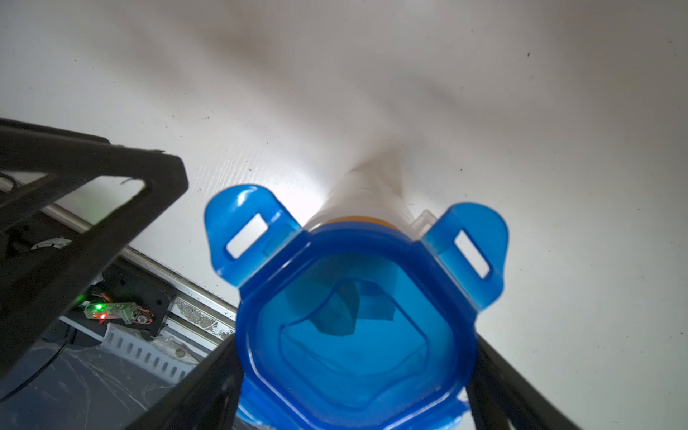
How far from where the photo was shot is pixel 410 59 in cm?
19.5

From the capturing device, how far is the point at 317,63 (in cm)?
19.8

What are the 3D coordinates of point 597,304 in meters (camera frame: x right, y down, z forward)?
(0.250, 0.089, 0.243)

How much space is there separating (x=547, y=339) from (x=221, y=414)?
1.022 feet

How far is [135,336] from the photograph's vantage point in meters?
0.26

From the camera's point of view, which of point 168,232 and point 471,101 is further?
point 168,232

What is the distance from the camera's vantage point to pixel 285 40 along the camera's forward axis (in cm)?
19.4

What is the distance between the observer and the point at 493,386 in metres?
0.08

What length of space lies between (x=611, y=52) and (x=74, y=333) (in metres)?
0.55

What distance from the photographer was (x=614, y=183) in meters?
0.21

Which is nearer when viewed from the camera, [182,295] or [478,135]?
[478,135]

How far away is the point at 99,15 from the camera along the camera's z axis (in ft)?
0.64

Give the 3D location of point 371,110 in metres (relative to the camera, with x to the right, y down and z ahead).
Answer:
(0.018, -0.079, 0.205)

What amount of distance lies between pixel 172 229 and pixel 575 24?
38.4 centimetres

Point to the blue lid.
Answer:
[357,316]

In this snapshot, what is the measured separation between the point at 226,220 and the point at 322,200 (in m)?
0.13

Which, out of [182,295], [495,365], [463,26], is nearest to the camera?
[495,365]

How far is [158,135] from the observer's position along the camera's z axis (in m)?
0.21
